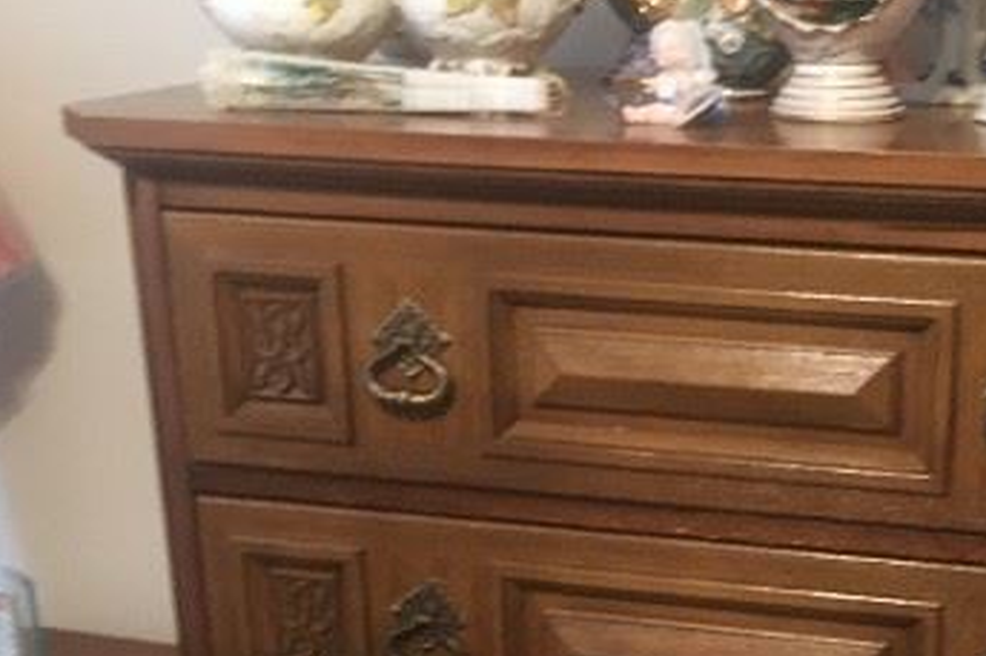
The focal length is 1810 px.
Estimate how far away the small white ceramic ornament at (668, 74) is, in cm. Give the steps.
Edges: (673, 17), (673, 129)
Actual size ≈ 8.2 cm
Size in pixels = 129 - 17 = 112 px
Distance from the camera = focal length * actual size / size in pixels = 1810 * 8.2 / 112 = 132.5 cm
